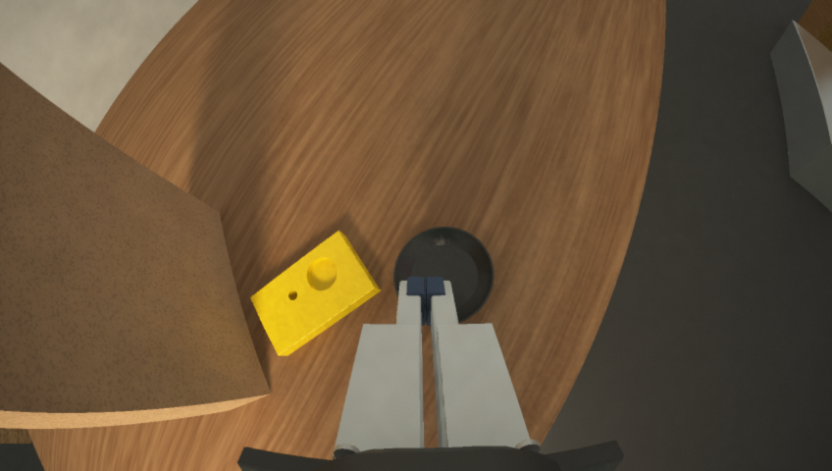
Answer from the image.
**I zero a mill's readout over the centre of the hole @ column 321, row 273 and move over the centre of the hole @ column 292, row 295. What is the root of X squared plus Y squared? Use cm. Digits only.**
2.3

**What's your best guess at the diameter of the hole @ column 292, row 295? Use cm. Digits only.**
0.6

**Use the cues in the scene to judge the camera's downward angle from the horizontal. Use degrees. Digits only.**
70

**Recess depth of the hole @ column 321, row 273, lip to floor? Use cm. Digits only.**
0.6

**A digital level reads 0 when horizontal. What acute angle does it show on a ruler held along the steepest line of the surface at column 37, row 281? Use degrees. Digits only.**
90

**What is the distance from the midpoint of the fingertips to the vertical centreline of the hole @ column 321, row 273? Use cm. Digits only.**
6.8

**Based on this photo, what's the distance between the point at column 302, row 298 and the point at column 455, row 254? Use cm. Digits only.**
9.5

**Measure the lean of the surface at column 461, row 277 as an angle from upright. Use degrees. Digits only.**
90

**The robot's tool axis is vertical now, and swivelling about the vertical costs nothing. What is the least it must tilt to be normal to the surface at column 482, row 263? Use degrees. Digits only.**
40

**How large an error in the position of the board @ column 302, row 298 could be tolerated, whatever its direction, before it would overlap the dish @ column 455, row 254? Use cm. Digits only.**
1.0

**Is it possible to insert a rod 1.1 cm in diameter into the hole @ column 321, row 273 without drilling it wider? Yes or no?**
Yes

